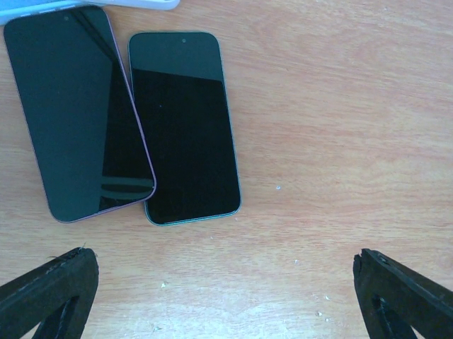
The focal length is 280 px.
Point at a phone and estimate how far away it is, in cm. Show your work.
Position in the image: (85, 131)
Edge pixels: (27, 124), (131, 97)
Size in pixels = sqrt((131 - 27)^2 + (124 - 97)^2) = 107 px
Physical size ≈ 6.9 cm
Distance = focal length * physical size / size in pixels = 280 * 6.9 / 107 = 18.1 cm
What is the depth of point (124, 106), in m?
0.19
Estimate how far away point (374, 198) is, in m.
0.25
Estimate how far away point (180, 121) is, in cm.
20.7
